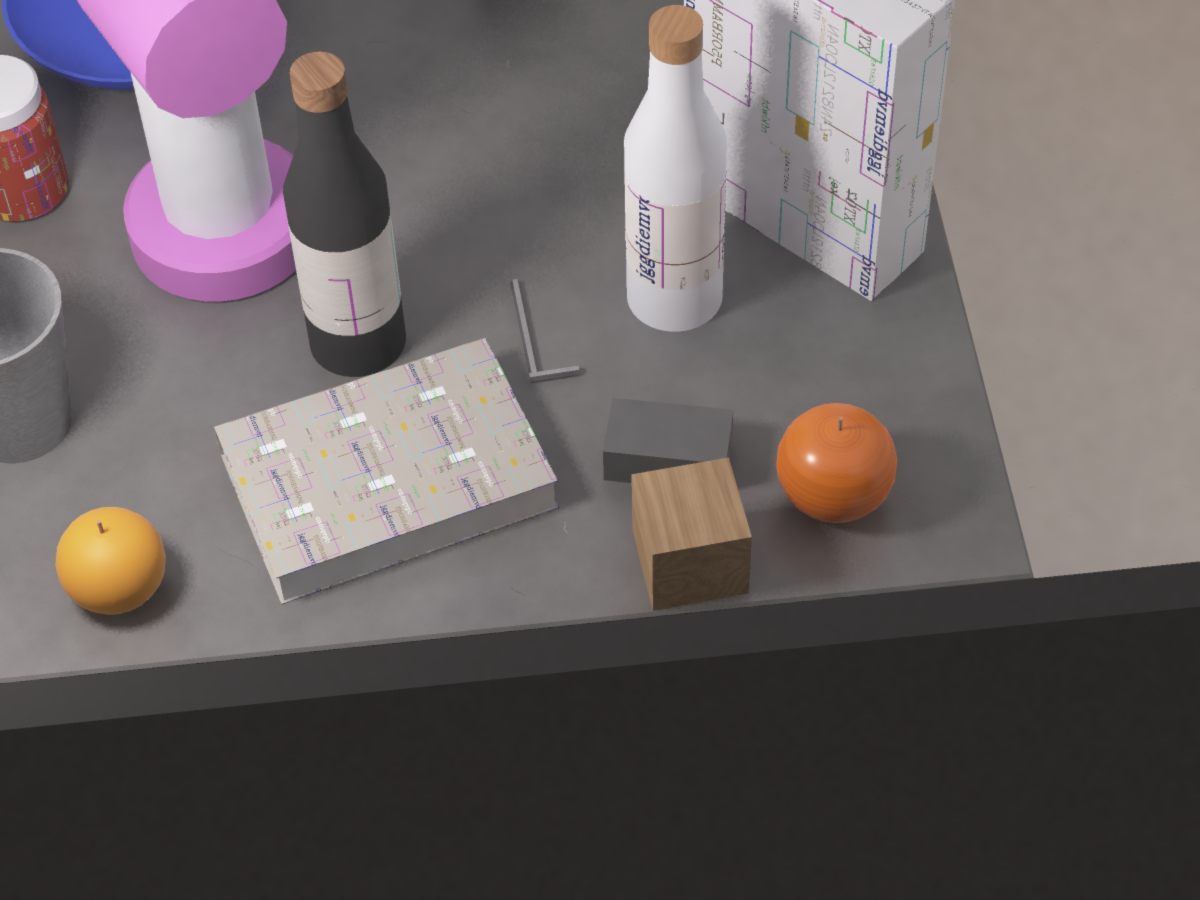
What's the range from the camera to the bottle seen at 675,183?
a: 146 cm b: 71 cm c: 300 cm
a
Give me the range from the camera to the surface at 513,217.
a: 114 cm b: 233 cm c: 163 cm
c
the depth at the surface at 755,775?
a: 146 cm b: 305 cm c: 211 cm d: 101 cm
d
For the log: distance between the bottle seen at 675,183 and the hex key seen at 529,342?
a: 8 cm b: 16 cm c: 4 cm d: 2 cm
b
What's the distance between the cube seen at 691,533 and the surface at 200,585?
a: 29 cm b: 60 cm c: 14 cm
a
